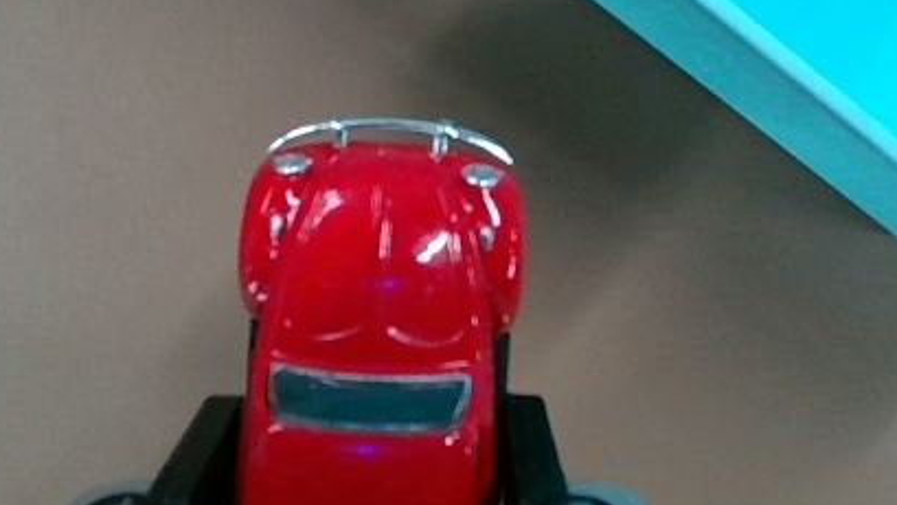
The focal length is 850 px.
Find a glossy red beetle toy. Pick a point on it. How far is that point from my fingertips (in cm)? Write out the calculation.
Where the fingertips would meet: at (376, 442), depth ≈ 16.4 cm
Glossy red beetle toy: at (380, 244), depth ≈ 12.6 cm
Ahead = object depth - fingertip depth = 12.6 - 16.4 = -3.8 cm
Right of the fingertips ≈ 0.3 cm
Down from the fingertips ≈ -4.3 cm
Straight-line distance = √(ahead² + right² + down²) = √((-3.8)² + 0.3² + (-4.3)²) = 5.7 cm
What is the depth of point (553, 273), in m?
0.272
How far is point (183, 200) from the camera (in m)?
0.245
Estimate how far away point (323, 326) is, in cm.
12.2
